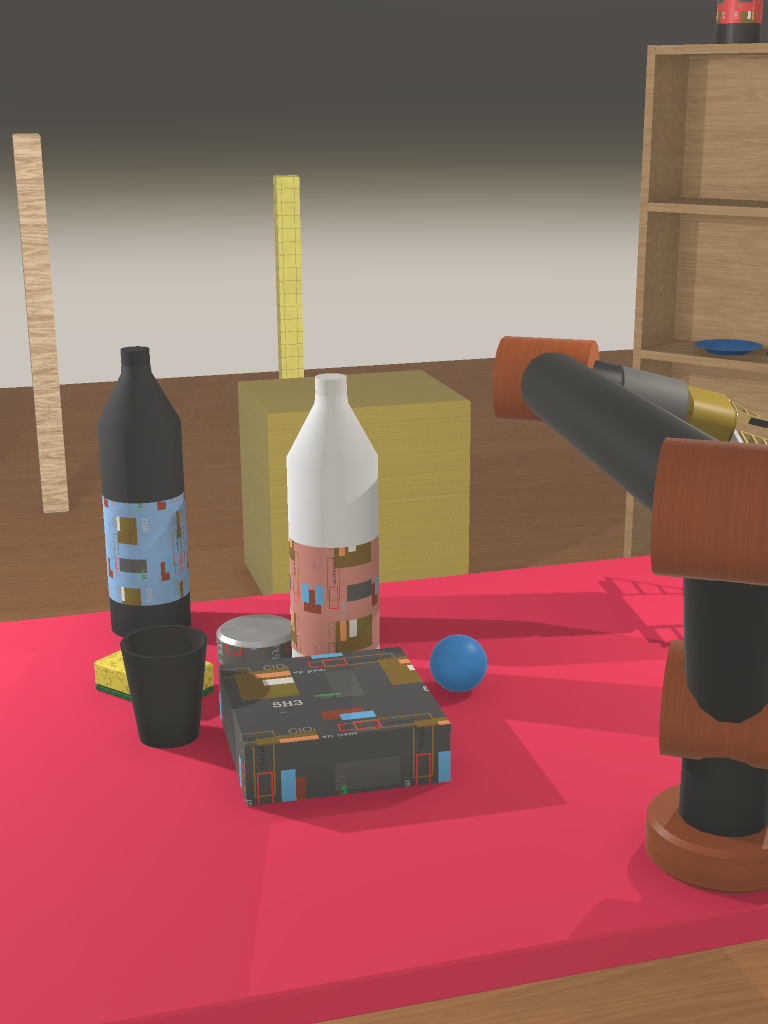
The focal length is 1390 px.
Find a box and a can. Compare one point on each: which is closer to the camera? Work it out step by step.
Box: at (331, 725), depth ≈ 117.7 cm
Can: at (254, 639), depth ≈ 141.4 cm
Depths: 117.7 < 141.4
Closer: box
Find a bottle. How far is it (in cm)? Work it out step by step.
Position in the image: (143, 501)
Edge pixels: (102, 493), (183, 488)
Apparent size = √((183 - 102)² + (493 - 488)²) = 81 px
Actual size ≈ 8.6 cm
Distance from the camera = focal length · actual size / apparent size = 1390 · 8.6 / 81 = 147.6 cm
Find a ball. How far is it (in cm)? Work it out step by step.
Position in the image: (458, 663)
Edge pixels: (458, 634), (458, 691)
Apparent size = 691 - 634 = 57 px
Actual size ≈ 5.5 cm
Distance from the camera = focal length · actual size / apparent size = 1390 · 5.5 / 57 = 134.1 cm
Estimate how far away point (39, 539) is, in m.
3.798
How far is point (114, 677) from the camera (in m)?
1.360
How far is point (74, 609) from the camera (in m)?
3.291
